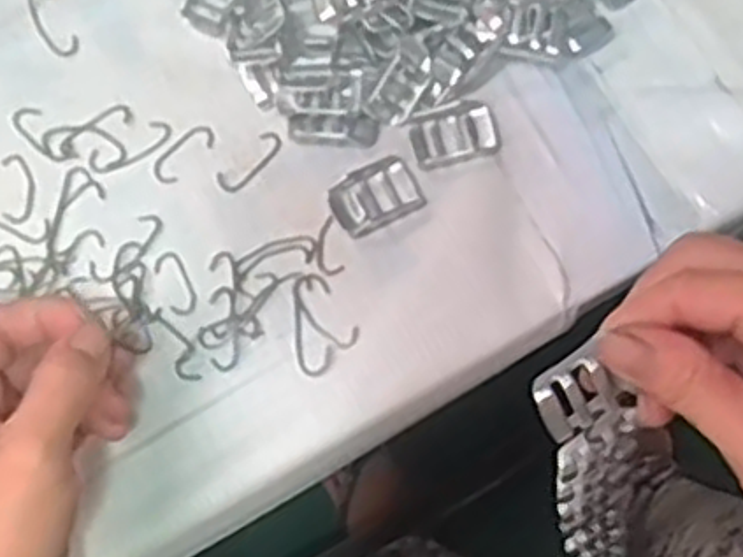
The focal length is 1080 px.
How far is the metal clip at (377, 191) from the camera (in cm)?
46.7
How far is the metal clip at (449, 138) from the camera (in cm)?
47.4
